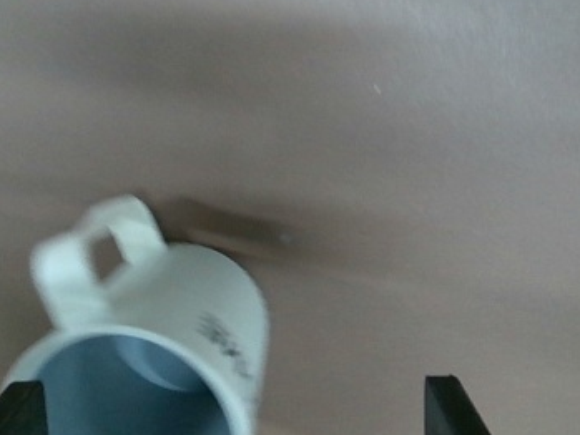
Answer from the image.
Where along the depth axis is the surface at (527, 190), counting from the camera? Tell me briefly.
Estimated at 28.2 cm.
how far between the surface at (509, 316) and the surface at (429, 424)
Tell me briefly.
Looks like 16.4 cm.
How far is the surface at (429, 424) from me, looking through this camera? Answer in a sentence.
The camera is 14.9 cm from the surface at (429, 424).
how far away is the surface at (165, 90) from the surface at (270, 249)
Answer in a sentence.
The distance is about 8.6 cm.
Kindly provide the distance between the surface at (118, 251) and the surface at (103, 186). Answer in a sentence.
I get 3.2 cm.
What distance is the surface at (118, 251) from the camera at? Answer in a sentence.
I'd say 30.3 cm.
